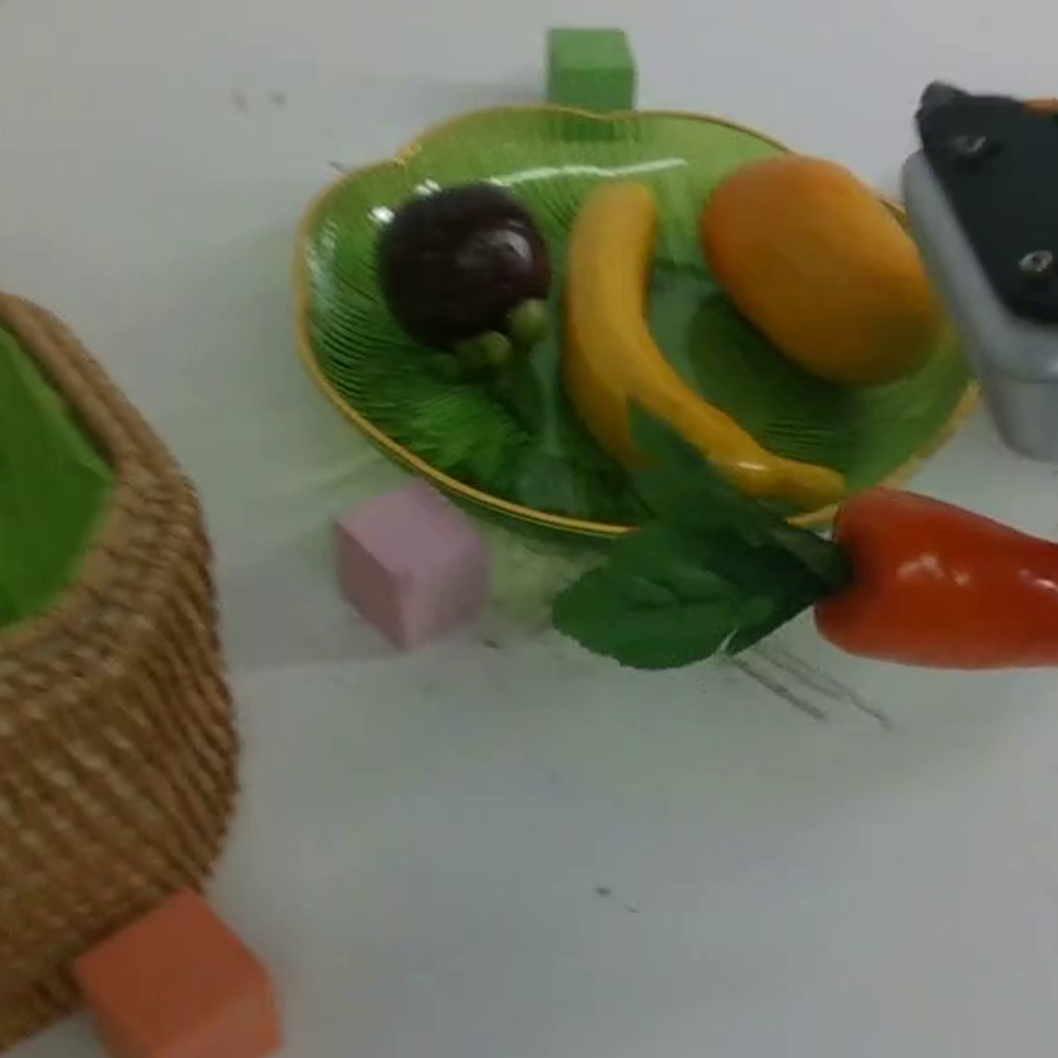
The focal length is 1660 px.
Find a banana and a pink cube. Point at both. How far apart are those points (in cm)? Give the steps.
Banana: at (615, 365), depth ≈ 55.6 cm
Pink cube: at (411, 554), depth ≈ 50.3 cm
Difference across the image ≈ 9.2 cm
Depth difference = 55.6 − 50.3 = 5.3 cm
Total distance = √(difference across the image² + depth difference²) = √(9.2² + 5.3²) = 10.6 cm
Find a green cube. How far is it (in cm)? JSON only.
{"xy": [589, 61], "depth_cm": 68.6}
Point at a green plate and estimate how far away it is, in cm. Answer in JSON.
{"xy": [492, 438], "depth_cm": 57.4}
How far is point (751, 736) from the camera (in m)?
0.522
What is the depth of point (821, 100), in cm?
75.8
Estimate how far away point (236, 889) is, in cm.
46.6
